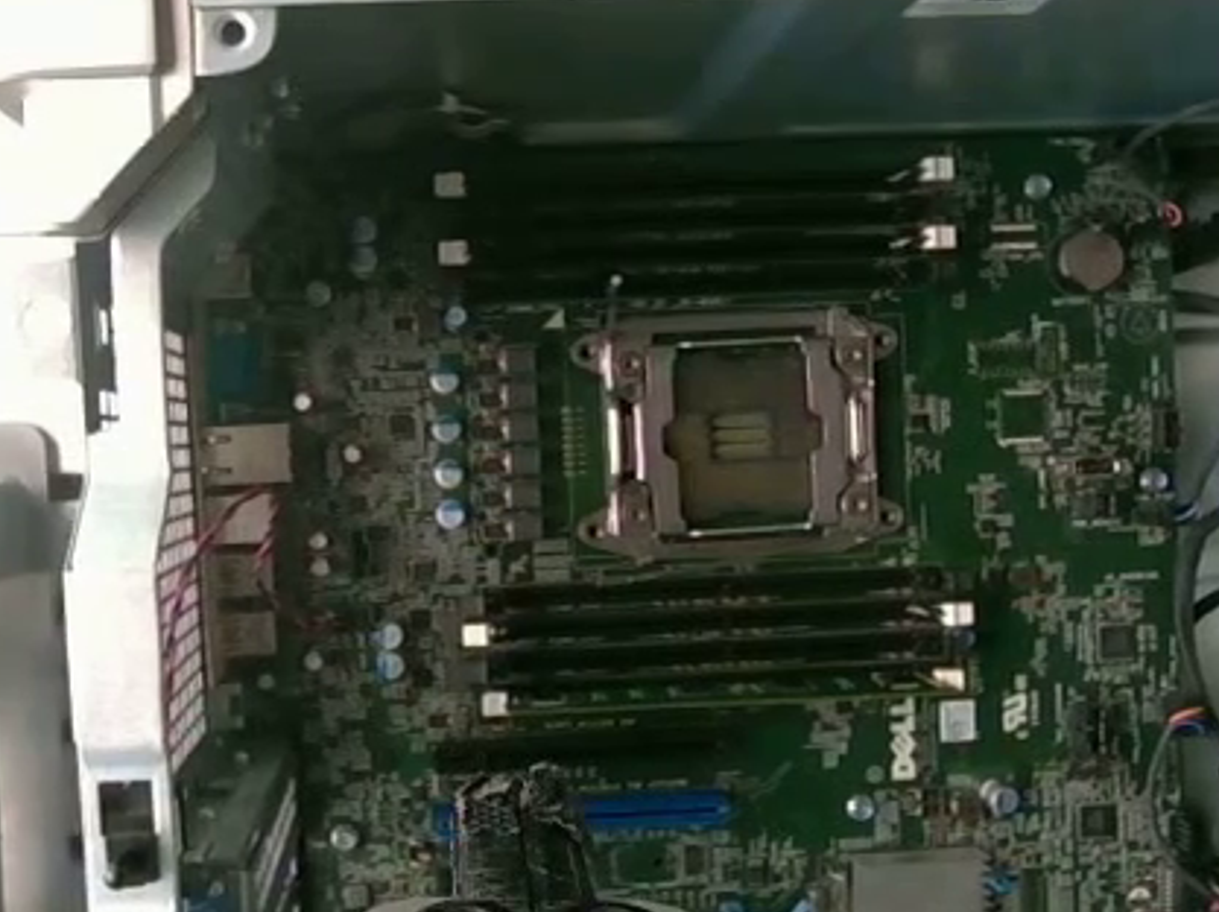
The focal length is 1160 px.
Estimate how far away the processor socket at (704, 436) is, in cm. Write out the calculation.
Real span ≈ 8.3 cm
Opposite edges: (607, 441), (873, 428)
Span in pixels = sqrt((873 - 607)^2 + (441 - 428)^2) = 266 px
Depth = focal length * real span / span in pixels = 1160 * 8.3 / 266 = 36.2 cm
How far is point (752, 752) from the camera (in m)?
0.36
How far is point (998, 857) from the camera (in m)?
0.37
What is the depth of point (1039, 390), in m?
0.36
